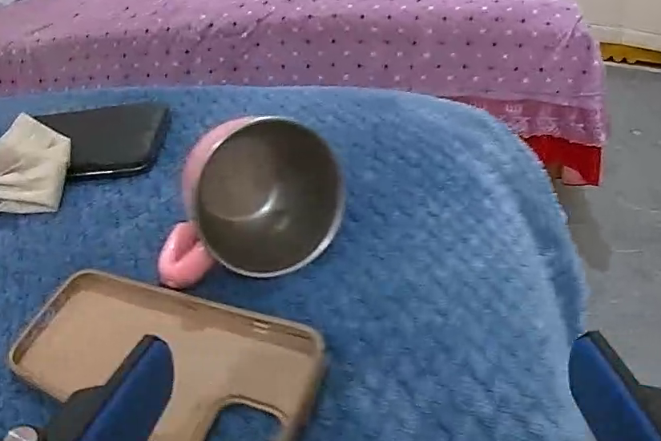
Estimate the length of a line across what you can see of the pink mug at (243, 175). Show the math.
Real size ~ 7.9 cm
Edges: (236, 119), (257, 276)
Apparent size = sqrt((257 - 236)**2 + (276 - 119)**2) = 158 px
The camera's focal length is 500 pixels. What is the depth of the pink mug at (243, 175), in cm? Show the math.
Depth = focal length * real size / apparent size = 500 * 7.9 / 158 = 25.0 cm
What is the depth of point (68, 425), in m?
0.069
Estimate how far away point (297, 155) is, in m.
0.254
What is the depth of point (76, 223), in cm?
28.3
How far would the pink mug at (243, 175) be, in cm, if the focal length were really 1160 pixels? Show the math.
Depth = focal length * real size / apparent size = 1160 * 7.9 / 158 = 58.0 cm
